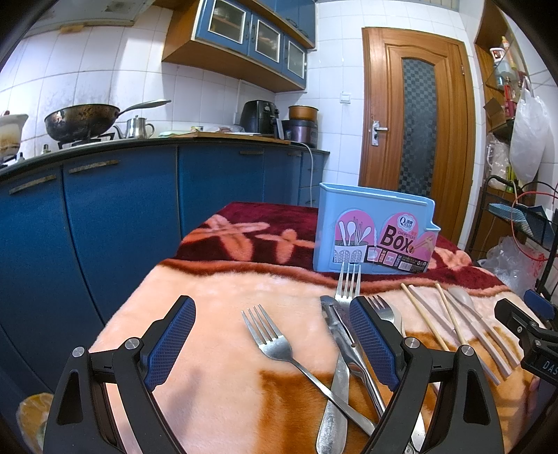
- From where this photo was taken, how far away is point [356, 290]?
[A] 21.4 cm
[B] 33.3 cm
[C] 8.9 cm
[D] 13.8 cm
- [A]
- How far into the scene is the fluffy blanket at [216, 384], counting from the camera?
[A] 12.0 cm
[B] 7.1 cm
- [A]
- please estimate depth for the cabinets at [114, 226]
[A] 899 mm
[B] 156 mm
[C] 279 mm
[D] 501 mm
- [D]
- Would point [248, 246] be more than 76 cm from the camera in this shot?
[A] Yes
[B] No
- [B]
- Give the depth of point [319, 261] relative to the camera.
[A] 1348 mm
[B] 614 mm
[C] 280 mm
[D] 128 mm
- [C]
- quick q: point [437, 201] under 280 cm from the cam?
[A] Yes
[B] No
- [A]
